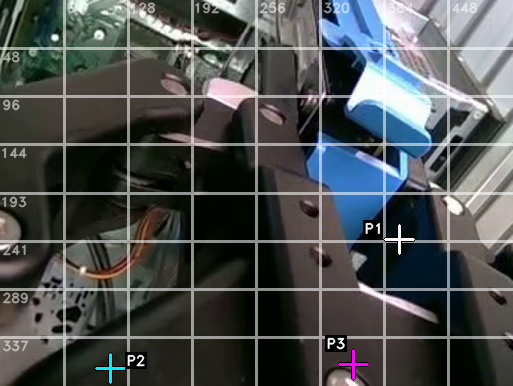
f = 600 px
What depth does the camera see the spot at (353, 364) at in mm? about 69 mm
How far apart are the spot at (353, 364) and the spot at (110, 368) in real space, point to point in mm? about 27 mm
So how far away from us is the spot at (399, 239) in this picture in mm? about 125 mm
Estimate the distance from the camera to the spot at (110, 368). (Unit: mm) about 63 mm
